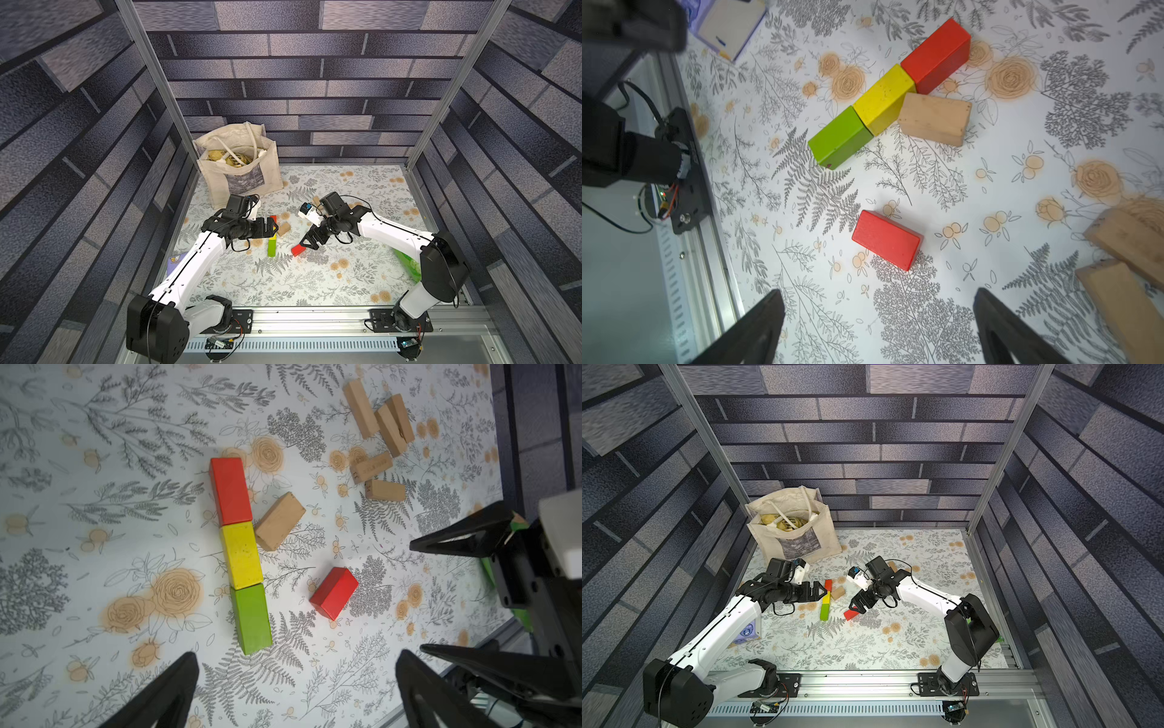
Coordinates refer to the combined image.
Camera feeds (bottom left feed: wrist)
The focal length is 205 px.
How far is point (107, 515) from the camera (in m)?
0.18
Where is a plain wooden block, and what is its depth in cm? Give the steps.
Position in the image: (279, 520)
Opposite edges: (259, 544), (298, 501)
Size in pixels = √((298 - 259)² + (544 - 501)²) = 58 px
True size ≈ 6.3 cm
Depth = focal length · true size / size in pixels = 205 · 6.3 / 58 = 22.3 cm
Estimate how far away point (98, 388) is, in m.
0.18
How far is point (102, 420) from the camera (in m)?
0.18
